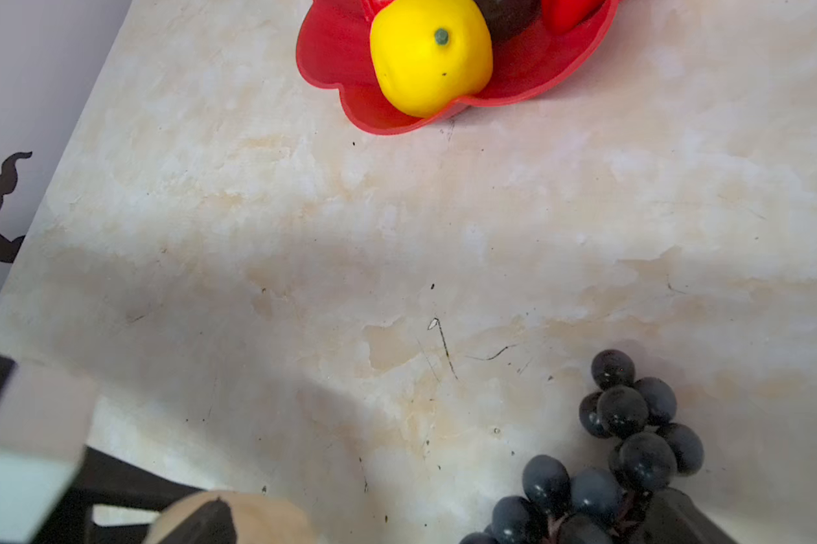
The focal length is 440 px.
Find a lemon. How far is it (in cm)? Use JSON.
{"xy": [429, 32], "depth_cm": 21.1}
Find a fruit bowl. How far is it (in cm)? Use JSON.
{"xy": [330, 26], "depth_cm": 30.8}
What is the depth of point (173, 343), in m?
0.349
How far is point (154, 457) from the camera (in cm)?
32.1
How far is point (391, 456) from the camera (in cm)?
24.0
